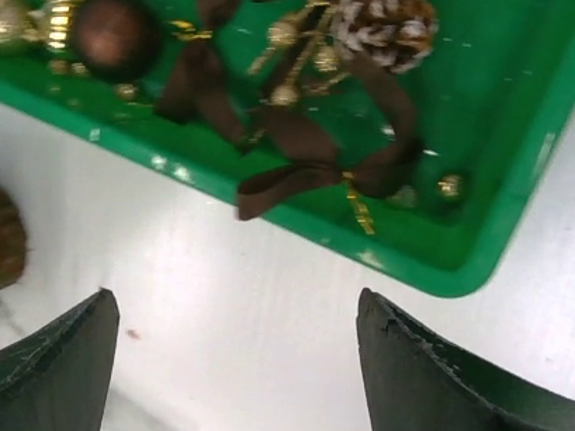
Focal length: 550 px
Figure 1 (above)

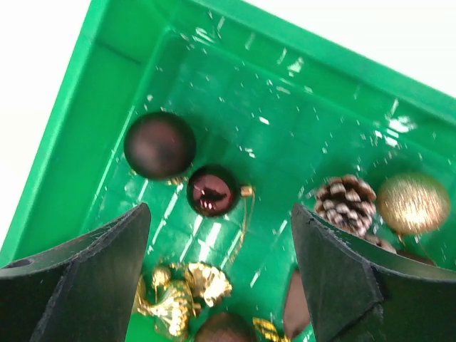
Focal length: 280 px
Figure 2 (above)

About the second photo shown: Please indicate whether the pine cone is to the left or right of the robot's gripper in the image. right
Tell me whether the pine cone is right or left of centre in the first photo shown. right
